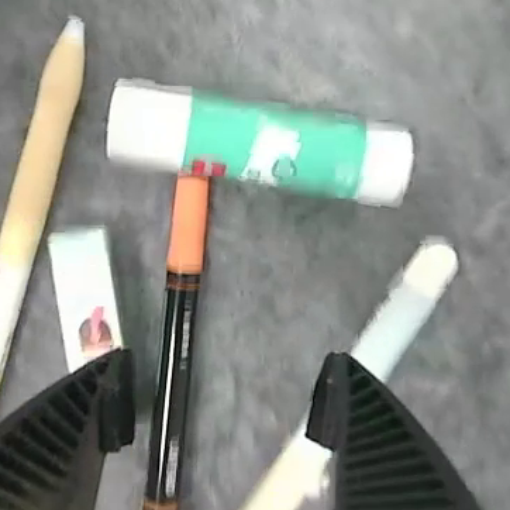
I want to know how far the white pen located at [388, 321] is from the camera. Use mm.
185mm

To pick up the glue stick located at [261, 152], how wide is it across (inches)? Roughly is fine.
1in

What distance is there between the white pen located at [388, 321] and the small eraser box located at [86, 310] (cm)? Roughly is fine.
9cm

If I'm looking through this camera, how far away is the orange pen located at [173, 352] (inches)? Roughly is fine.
7in

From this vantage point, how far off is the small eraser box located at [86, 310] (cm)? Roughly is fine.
18cm

